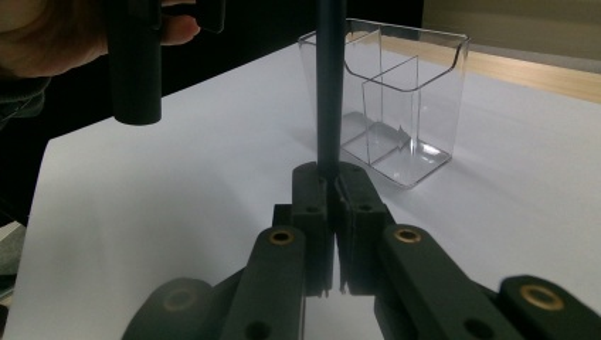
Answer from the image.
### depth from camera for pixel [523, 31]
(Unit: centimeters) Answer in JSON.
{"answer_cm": 119.1}

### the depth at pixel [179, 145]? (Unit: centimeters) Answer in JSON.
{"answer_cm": 37.0}

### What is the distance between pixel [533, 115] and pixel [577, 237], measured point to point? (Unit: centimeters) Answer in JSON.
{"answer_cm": 13.9}

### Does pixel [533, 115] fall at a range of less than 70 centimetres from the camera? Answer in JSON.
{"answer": true}

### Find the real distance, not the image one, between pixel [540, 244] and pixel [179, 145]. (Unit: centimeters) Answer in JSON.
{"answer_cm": 35.3}

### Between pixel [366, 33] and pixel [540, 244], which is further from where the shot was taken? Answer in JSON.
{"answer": "pixel [366, 33]"}

